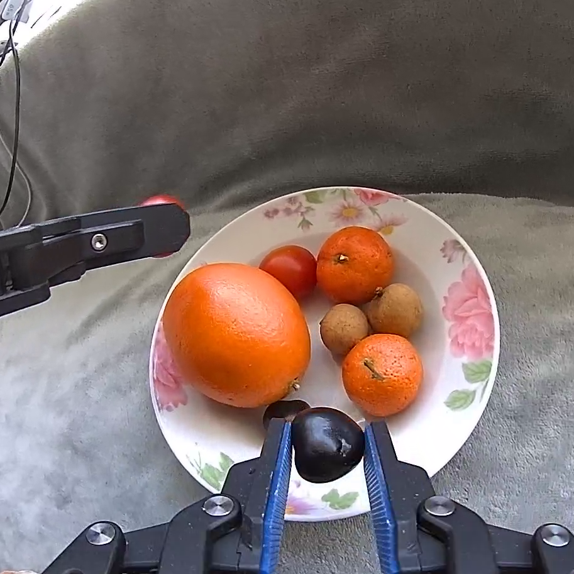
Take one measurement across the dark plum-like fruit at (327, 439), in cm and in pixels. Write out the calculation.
Physical size: about 2.3 cm
Edges: (327, 408), (327, 481)
Size in pixels = 481 - 408 = 73 px
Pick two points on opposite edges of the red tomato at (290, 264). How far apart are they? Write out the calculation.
Physical size: about 3.0 cm
Edges: (273, 250), (315, 285)
Size in pixels = sqrt((315 - 273)^2 + (285 - 250)^2) = 55 px
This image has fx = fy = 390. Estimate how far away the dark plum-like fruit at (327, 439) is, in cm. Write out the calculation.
Distance from the camera = focal length * physical size / size in pixels = 390 * 2.3 / 73 = 12.3 cm
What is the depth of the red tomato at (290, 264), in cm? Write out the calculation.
Distance from the camera = focal length * physical size / size in pixels = 390 * 3.0 / 55 = 21.3 cm
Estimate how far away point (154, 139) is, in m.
0.26
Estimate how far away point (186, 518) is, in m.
0.07
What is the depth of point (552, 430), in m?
0.16
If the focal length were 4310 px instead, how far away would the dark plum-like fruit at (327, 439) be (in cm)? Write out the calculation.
Distance from the camera = focal length * physical size / size in pixels = 4310 * 2.3 / 73 = 135.8 cm
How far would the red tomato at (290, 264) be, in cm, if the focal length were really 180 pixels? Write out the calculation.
Distance from the camera = focal length * physical size / size in pixels = 180 * 3.0 / 55 = 9.8 cm
